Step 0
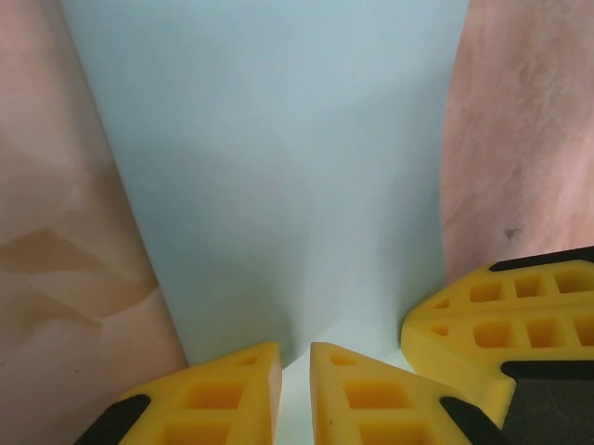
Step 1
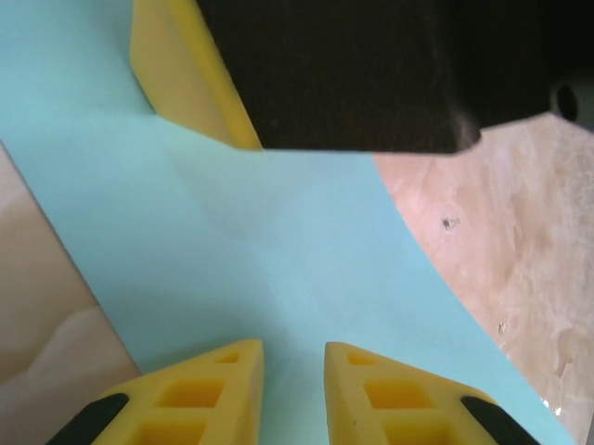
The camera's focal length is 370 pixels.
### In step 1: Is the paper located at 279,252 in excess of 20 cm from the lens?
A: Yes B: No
B

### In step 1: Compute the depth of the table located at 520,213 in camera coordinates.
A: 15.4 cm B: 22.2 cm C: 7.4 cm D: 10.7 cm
B

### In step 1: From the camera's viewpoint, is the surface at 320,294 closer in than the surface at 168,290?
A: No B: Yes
A

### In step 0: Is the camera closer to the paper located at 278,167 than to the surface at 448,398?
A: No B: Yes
A

